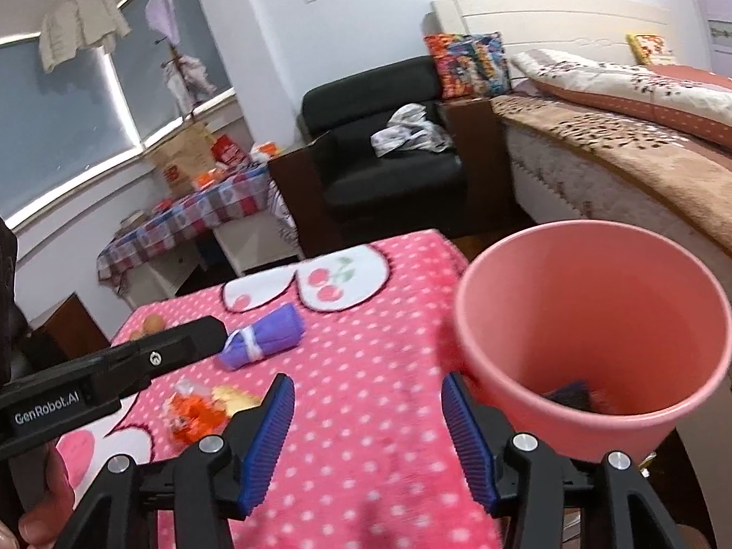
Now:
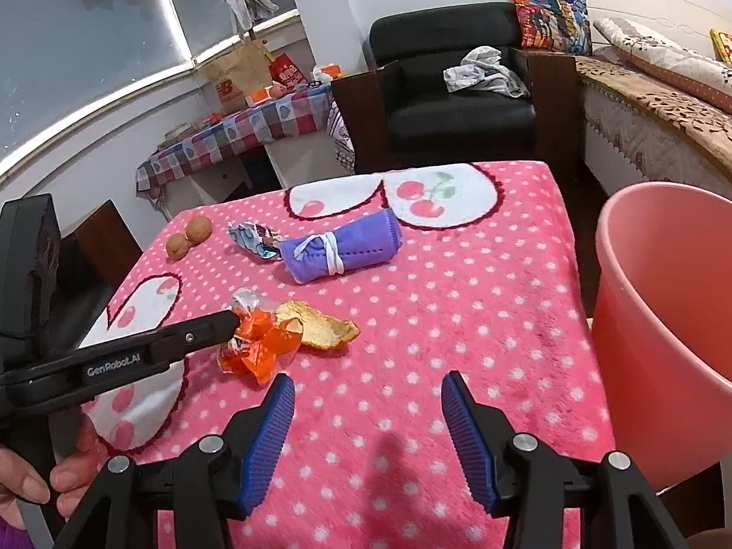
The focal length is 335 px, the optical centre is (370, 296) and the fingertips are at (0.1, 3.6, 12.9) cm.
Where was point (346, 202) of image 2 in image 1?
[268, 295]
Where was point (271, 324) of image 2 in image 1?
[203, 405]
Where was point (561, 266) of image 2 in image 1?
[430, 330]
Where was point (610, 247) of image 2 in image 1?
[462, 318]
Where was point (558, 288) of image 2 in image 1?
[424, 350]
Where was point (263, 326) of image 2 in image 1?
[198, 407]
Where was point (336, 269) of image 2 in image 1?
[256, 356]
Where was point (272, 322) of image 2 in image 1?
[204, 403]
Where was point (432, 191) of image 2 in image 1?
[335, 276]
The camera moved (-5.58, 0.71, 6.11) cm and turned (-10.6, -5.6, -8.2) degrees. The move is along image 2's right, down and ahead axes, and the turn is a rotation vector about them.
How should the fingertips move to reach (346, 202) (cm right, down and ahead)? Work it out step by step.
In image 1: (268, 295)
Lens distortion: too large to triangulate
Depth ~ 34.8 cm
Right of the camera ~ -2.6 cm
Down from the camera ~ -10.0 cm
From the fingertips = (right, down, depth) - fingertips = (-2.6, -10.0, 34.8) - (0.1, 3.6, 12.9) = (-2.7, -13.6, 21.9) cm
If I closed now, would that point be between the fingertips? no
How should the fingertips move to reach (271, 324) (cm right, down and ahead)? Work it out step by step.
In image 1: (203, 405)
Lens distortion: too large to triangulate
Depth ~ 19.9 cm
Right of the camera ~ -6.1 cm
Down from the camera ~ 1.7 cm
From the fingertips = (right, down, depth) - fingertips = (-6.1, 1.7, 19.9) - (0.1, 3.6, 12.9) = (-6.2, -1.9, 7.0) cm
If I closed now, would that point be between the fingertips? no
